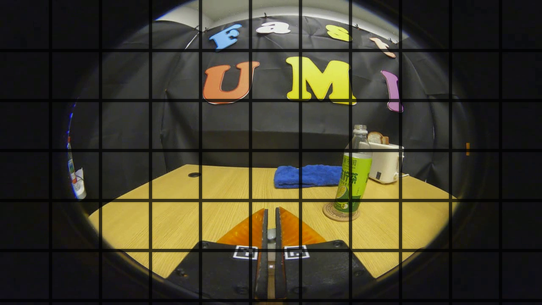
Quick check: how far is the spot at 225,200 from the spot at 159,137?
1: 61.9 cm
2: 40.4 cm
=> 1
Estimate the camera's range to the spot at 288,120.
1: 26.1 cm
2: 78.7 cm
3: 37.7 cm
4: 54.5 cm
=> 4
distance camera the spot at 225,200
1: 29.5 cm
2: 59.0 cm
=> 1
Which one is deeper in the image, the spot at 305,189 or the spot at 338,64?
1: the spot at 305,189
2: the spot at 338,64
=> 2
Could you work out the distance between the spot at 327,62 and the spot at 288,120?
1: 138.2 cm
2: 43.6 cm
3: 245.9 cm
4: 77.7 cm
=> 2
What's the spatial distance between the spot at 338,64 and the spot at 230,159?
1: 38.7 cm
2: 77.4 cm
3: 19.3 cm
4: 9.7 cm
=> 2
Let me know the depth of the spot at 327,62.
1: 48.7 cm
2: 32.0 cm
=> 1
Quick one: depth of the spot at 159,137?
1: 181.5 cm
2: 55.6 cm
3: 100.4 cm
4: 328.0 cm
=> 2
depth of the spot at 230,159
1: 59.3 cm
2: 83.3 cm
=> 1
